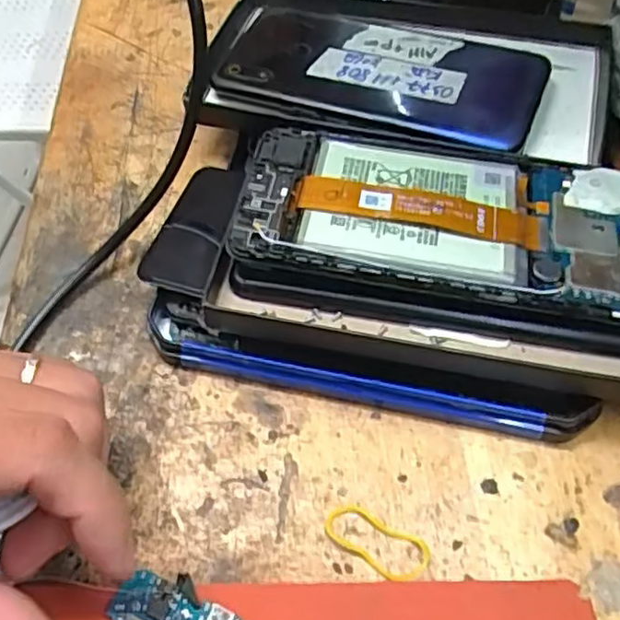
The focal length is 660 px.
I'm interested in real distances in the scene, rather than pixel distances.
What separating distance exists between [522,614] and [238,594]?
0.292 ft

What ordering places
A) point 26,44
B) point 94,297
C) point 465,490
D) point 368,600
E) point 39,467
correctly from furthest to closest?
point 26,44 > point 94,297 > point 465,490 > point 368,600 > point 39,467

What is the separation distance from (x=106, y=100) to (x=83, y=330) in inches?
5.85

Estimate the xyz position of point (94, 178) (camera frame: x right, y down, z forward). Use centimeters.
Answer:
(-11.0, -6.7, 32.9)

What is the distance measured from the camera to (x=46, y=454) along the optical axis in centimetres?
17.1

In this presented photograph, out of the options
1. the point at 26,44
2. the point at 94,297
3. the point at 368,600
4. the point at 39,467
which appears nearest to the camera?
the point at 39,467

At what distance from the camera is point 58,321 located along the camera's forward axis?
0.28m

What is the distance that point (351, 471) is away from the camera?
245 mm

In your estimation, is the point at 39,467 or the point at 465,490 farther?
the point at 465,490

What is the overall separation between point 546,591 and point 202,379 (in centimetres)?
14.2

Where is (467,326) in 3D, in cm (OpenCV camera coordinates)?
(5.8, 0.6, 24.9)

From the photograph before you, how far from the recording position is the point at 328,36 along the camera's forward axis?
333mm

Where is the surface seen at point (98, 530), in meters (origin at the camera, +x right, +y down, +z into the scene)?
(-0.057, 0.059, 0.178)

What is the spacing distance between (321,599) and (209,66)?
0.778 ft

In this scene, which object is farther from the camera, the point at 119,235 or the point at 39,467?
the point at 119,235

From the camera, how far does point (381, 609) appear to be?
0.701 feet

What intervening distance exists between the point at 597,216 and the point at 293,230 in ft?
0.38

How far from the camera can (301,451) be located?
0.25m

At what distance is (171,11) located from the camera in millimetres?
402

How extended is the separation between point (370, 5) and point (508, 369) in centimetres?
22.0

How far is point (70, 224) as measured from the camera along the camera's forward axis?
1.026ft

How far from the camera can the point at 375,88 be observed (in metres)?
0.31

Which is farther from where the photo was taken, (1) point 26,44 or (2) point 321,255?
(1) point 26,44
